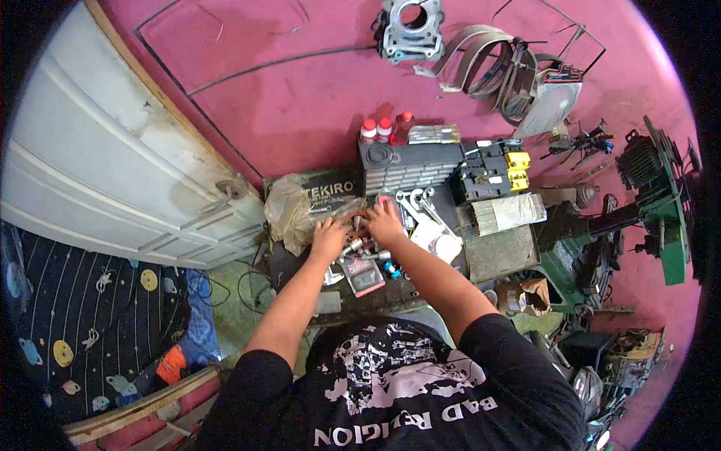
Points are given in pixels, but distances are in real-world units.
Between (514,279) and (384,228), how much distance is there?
138.0 centimetres

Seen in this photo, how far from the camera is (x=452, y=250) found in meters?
0.71

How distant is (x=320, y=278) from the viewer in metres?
0.53

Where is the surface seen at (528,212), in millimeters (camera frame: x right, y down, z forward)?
(652, -52, 685)

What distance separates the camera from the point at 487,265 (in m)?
0.72

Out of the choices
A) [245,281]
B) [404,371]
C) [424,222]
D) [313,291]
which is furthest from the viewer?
[245,281]

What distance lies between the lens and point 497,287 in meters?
1.43

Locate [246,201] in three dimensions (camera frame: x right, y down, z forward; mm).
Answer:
(-385, -90, 763)

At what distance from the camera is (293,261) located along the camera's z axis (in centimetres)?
73.7

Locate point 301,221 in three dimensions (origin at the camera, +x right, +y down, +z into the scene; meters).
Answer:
(-0.163, -0.014, 0.706)

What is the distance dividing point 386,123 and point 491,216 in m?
0.48

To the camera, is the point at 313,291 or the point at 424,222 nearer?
the point at 313,291

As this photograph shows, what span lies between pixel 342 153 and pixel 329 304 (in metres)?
0.49

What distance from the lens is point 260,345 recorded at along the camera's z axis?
328mm

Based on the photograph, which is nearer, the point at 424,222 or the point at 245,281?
the point at 424,222

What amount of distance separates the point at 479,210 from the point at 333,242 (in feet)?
1.62

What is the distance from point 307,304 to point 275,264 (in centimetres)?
31.3

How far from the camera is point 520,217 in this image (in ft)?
2.25

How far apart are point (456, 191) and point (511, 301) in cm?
92.3

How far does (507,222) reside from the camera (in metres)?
0.69

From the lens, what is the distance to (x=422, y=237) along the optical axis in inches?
28.28

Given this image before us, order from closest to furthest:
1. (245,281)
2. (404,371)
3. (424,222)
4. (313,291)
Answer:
(404,371) → (313,291) → (424,222) → (245,281)
